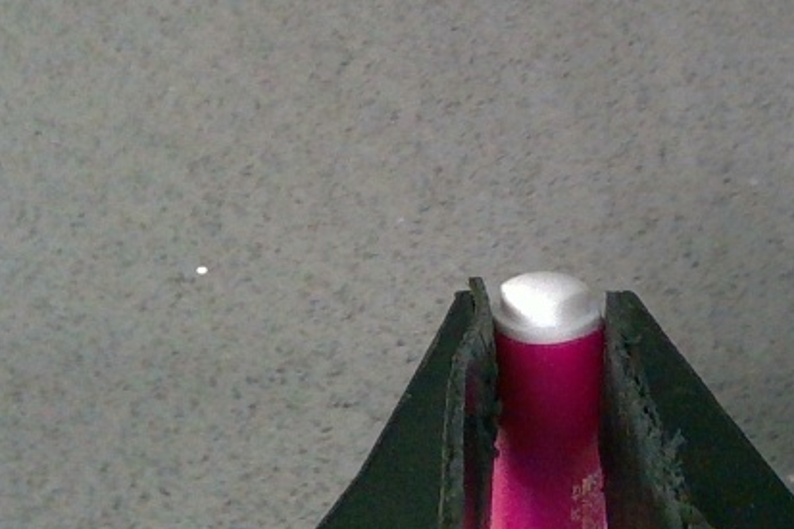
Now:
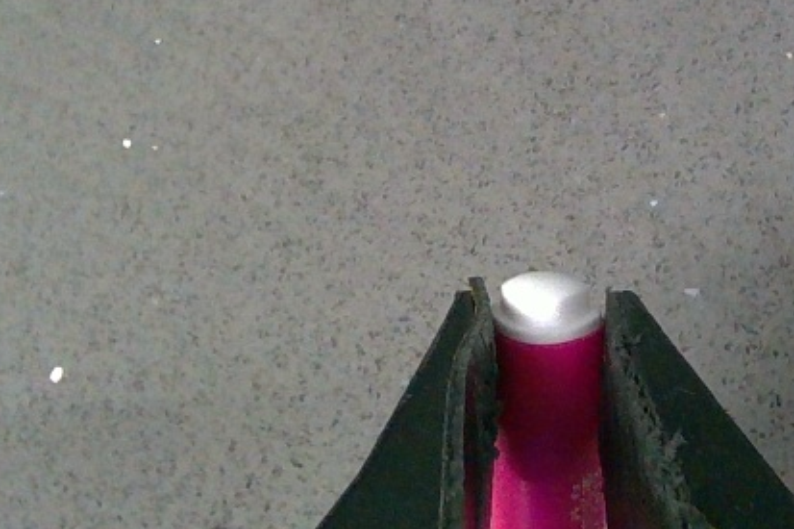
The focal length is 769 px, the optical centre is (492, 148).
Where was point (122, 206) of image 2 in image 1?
[18, 212]
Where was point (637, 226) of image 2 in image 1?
hidden
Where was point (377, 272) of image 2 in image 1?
[261, 322]
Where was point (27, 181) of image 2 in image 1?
out of view
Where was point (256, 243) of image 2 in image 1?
[150, 274]
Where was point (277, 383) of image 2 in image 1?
[155, 413]
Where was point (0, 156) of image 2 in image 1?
out of view
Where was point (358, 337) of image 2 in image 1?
[235, 381]
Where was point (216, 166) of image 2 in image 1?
[118, 189]
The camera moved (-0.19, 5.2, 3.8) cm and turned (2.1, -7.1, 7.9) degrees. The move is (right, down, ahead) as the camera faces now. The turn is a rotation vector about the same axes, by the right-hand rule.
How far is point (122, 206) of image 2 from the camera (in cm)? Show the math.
Match in image 1: (18, 212)
Lens distortion: small
Without the rotation = (18, 212) rotated by (-2.1, 7.1, -7.9) degrees = (153, 290)
Shift in y = 290 - 206 = 84 px
Pixels from centre = 290 - 148 = 142 px
Depth = (focal length · move down - pixels from centre · move ahead) / shift = (769 · 5.2 - 142 · 3.8) / 84 = (3998.8 - 539.6) / 84 = 3459.2 / 84 = 41.2 cm
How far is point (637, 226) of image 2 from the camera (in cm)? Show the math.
Match in image 1: hidden, so can't triangulate
Depth ≈ 27.7 cm
